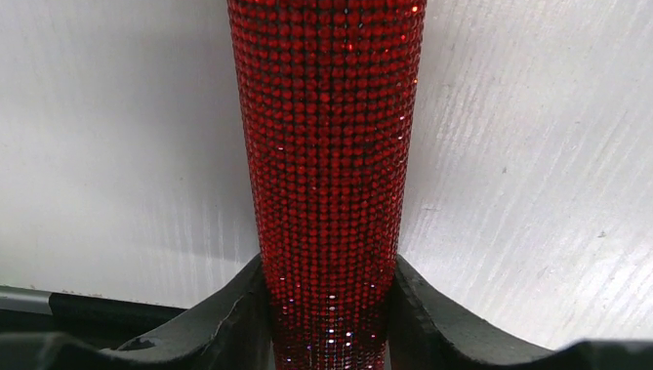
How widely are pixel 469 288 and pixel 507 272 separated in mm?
14

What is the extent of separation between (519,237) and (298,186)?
83mm

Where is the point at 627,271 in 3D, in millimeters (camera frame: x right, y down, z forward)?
(103, 30, 140)

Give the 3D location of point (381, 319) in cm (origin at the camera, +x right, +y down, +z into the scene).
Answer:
(1.5, 3.7, 11.5)

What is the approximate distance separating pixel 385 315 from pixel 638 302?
0.104 m

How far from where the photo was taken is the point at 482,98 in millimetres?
108

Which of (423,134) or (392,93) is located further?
(423,134)

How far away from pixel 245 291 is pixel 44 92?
74mm

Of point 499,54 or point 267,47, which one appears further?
point 499,54

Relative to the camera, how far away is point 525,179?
121mm

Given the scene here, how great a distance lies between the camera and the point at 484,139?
0.114m

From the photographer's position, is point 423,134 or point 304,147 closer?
point 304,147

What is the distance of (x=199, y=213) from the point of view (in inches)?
5.19

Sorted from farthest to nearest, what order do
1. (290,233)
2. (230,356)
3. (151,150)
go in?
(151,150) → (290,233) → (230,356)

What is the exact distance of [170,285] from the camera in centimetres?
15.1

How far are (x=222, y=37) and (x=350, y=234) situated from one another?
0.056 metres

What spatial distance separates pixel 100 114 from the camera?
4.52 inches

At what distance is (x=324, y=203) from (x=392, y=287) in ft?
0.118

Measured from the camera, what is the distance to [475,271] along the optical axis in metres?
0.142

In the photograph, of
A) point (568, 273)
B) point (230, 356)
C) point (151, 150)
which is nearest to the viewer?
point (230, 356)

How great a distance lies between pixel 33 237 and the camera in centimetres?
14.0

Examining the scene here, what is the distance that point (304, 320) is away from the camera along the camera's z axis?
10.8 centimetres

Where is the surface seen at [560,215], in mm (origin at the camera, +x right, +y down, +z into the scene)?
(72, 9, 127)
